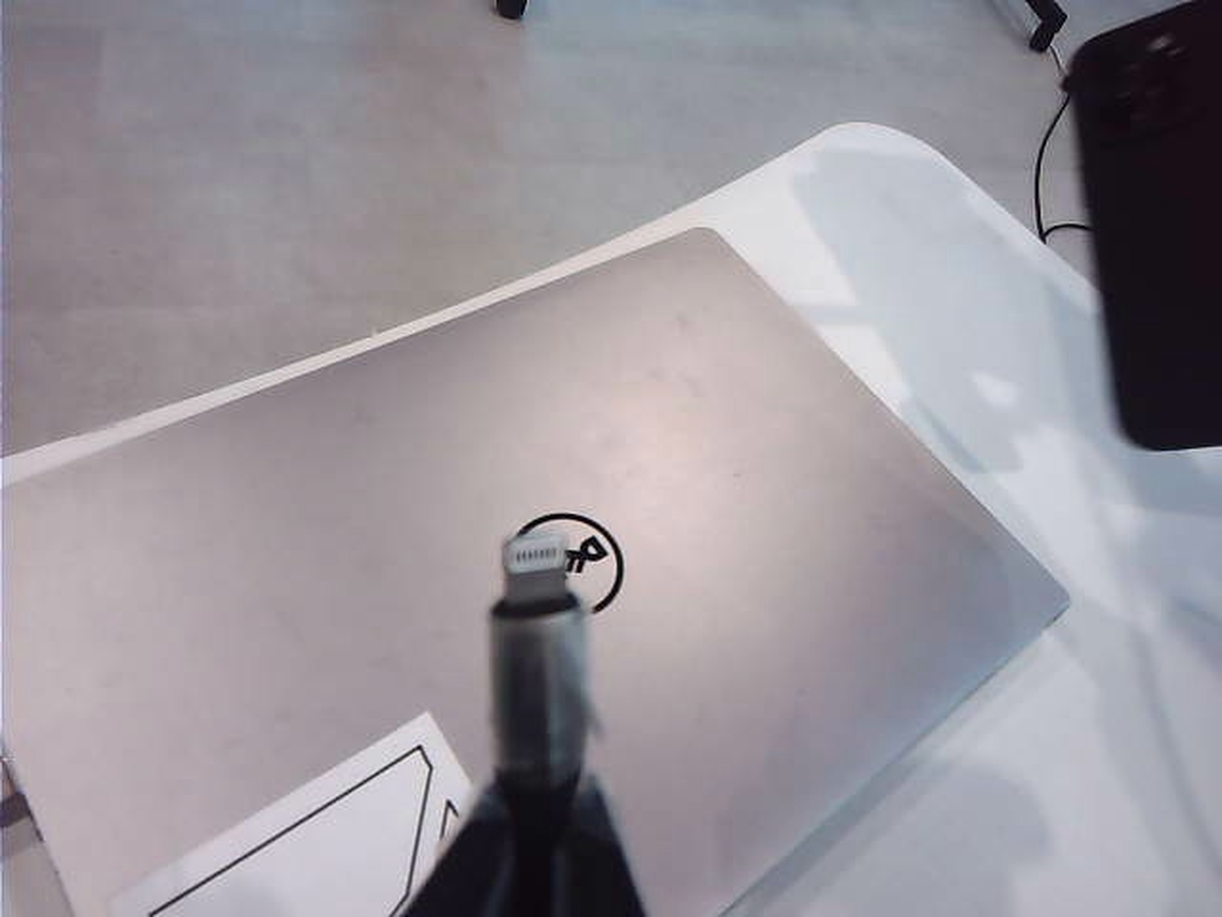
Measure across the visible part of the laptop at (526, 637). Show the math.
True span: about 32.6 cm
Endpoints: (39, 819), (953, 478)
Apparent span = sqrt((953 - 39)^2 + (819 - 478)^2) = 976 px
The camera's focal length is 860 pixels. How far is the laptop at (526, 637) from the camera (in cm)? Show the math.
Distance from the camera = focal length * true span / apparent span = 860 * 32.6 / 976 = 28.7 cm
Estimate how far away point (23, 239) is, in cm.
118.9
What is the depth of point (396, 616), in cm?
27.5
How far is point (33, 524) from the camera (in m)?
0.27
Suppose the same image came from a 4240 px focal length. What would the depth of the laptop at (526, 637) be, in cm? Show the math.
Distance from the camera = focal length * true span / apparent span = 4240 * 32.6 / 976 = 141.6 cm
